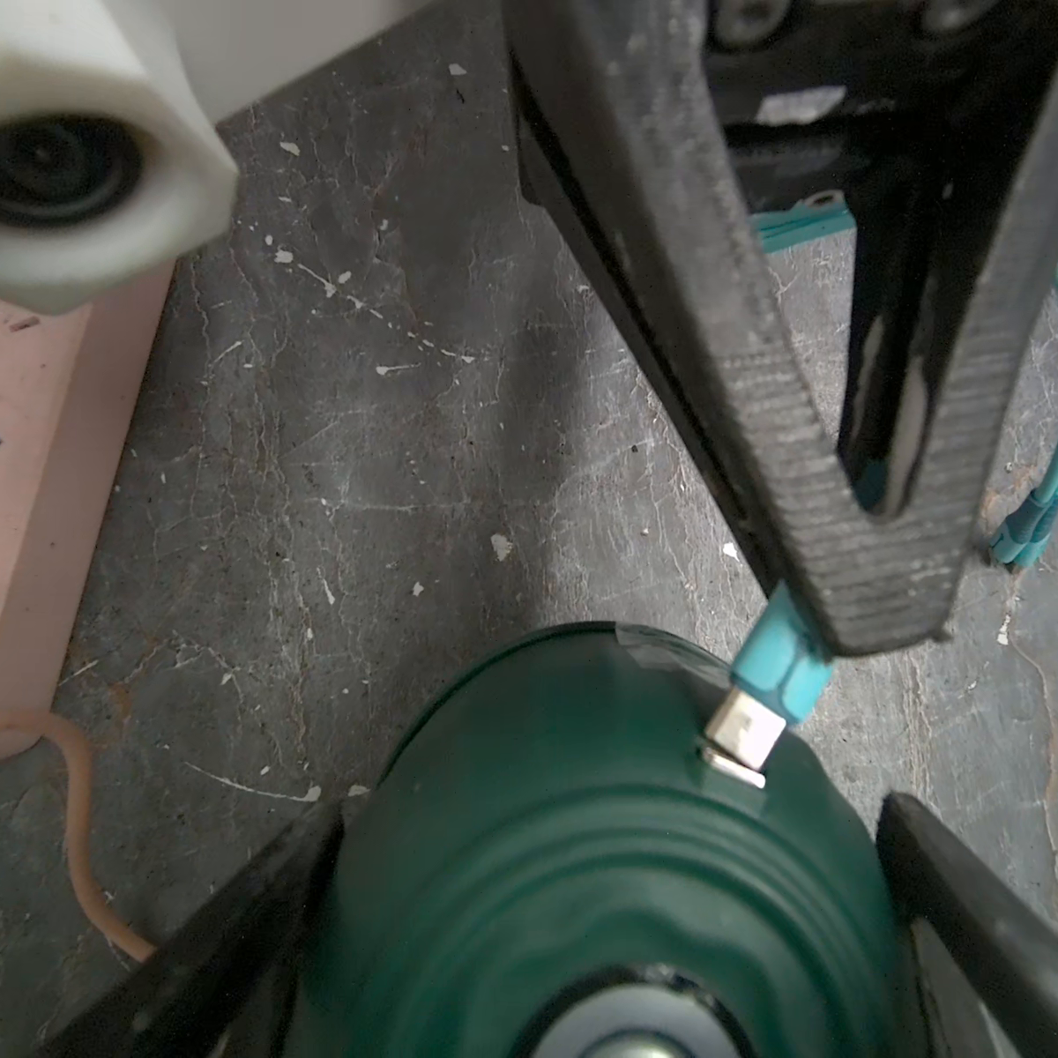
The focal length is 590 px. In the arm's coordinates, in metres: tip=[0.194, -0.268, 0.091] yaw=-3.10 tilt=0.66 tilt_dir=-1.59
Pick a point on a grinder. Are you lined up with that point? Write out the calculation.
Grinder: pixel (592, 881)
Where the gripper would land if it went straight down: (611, 840)
Offset right in the picture ~ -0.004 m
Offset up in the picture ~ 0.006 m, ignoring height (the point only appears below the landing spot because of the viewpoint)
Picture right, in the arm's axes = (cos(yaw), sin(yaw)) = (cos(-3.10), sin(-3.10)) = (-0.999, -0.042)
Picture up, in the arm's axes = (-sin(yaw), cos(yaw)) = (0.042, -0.999)
Move = offset right * picture right + offset up * picture up = -0.004 * (-0.999, -0.042) + 0.006 * (0.042, -0.999) = (0.004, -0.006) m
Target = tip + move = (0.194, -0.268) + (0.004, -0.006) = (0.198, -0.274) m
Distance to move = sqrt(0.004**2 + (-0.006)**2) = 0.007 m
Lined up (within 0.02 m)? 0.007 < 0.02, so yes
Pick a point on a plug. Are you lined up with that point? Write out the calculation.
Plug: pixel (779, 662)
Where the gripper would land if it went straight down: (611, 840)
Offset right in the picture ~ 0.017 m
Offset up in the picture ~ 0.028 m
Picture right, in the arm's axes = (cos(yaw), sin(yaw)) = (cos(-3.10), sin(-3.10)) = (-0.999, -0.042)
Picture up, in the arm's axes = (-sin(yaw), cos(yaw)) = (0.042, -0.999)
Move = offset right * picture right + offset up * picture up = 0.017 * (-0.999, -0.042) + 0.028 * (0.042, -0.999) = (-0.016, -0.029) m
Target = tip + move = (0.194, -0.268) + (-0.016, -0.029) = (0.178, -0.297) m
Distance to move = sqrt((-0.016)**2 + (-0.029)**2) = 0.033 m
Lined up (within 0.02 m)? 0.033 >= 0.02, so no
